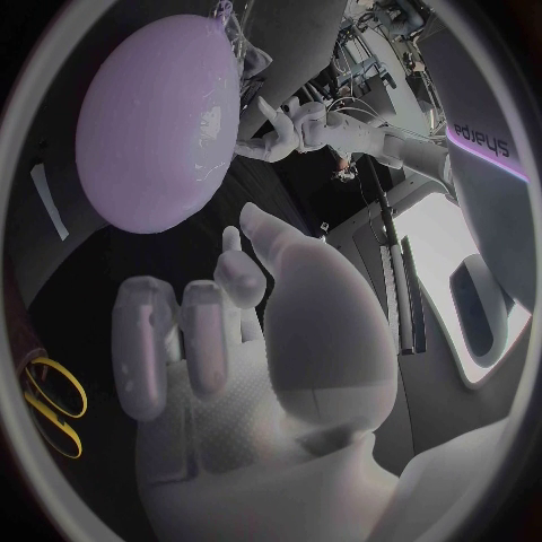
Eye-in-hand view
point (398, 334) z-depth - 0.4 m
point (349, 197) camera range - 2.4 m
point (365, 221) to point (349, 197) dist - 0.5 m
sensor-to-point (217, 200) distance - 1.0 m
depth at point (343, 204) - 2.5 m
proximity winner point (351, 252) vs point (173, 244) - point (173, 244)
camera-to-point (365, 221) distance - 2.2 m
